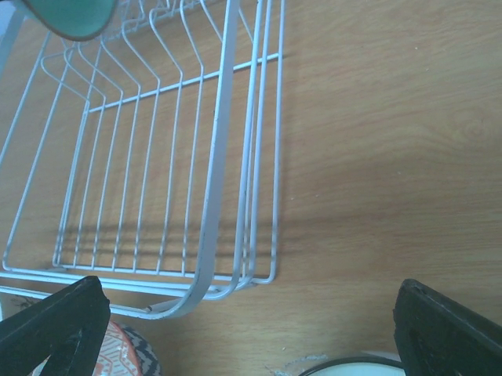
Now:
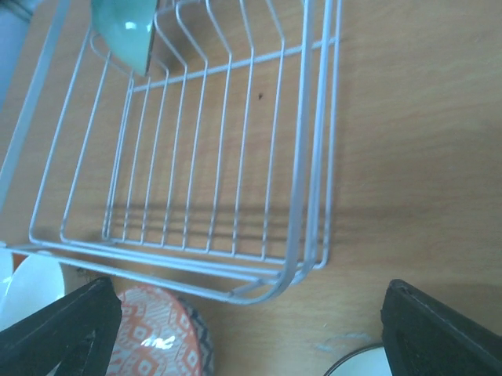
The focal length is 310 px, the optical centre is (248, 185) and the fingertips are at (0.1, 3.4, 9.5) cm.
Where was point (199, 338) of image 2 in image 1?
[144, 372]
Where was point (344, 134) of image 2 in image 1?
[291, 147]
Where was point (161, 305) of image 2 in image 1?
[112, 338]
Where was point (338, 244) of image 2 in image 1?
[291, 258]
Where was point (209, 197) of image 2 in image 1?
[161, 217]
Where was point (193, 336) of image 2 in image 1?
[139, 370]
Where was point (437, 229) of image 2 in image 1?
[391, 236]
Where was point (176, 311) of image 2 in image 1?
[126, 344]
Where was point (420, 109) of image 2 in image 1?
[367, 117]
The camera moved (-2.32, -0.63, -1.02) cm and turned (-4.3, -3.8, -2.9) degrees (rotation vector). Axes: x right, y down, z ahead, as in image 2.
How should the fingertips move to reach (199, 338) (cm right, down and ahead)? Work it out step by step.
Same point in image 1: (144, 372)
Lens distortion: small
Corrected for the turn = (144, 372) rotated by (4.3, 3.8, 2.9) degrees = (162, 334)
Disparity in x = 162 - 199 = -37 px
Pixels from centre = 162 - 248 = -86 px
Depth = (focal length * move right - pixels from centre * move ahead) / disparity = (310 * (-2.32) - (-86) * (-1.02)) / (-37) = (-719.2 - 87.72) / (-37) = -806.92 / (-37) = 21.8 cm
Right of the camera: about -3.5 cm
Down from the camera: about 10.9 cm
From the fingertips = (right, down, depth) - fingertips = (-3.5, 10.9, 21.8) - (0.1, 3.4, 9.5) = (-3.6, 7.5, 12.3) cm
Between the fingers? no
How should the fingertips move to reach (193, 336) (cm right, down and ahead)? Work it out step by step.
Same point in image 1: (139, 370)
Lens distortion: small
Corrected for the turn = (139, 370) rotated by (4.3, 3.8, 2.9) degrees = (157, 331)
Disparity in x = 157 - 193 = -36 px
Pixels from centre = 157 - 248 = -91 px
Depth = (focal length * move right - pixels from centre * move ahead) / disparity = (310 * (-2.32) - (-91) * (-1.02)) / (-36) = (-719.2 - 92.82) / (-36) = -812.02 / (-36) = 22.6 cm
Right of the camera = (x - centre x) * depth / focal length = (193 - 248) * 22.6 / 310 = -4.0 cm
Down from the camera = (y - centre y) * depth / focal length = (336 - 185) * 22.6 / 310 = 11.0 cm
From the fingertips = (right, down, depth) - fingertips = (-4.0, 11.0, 22.6) - (0.1, 3.4, 9.5) = (-4.1, 7.6, 13.1) cm
Between the fingers? no
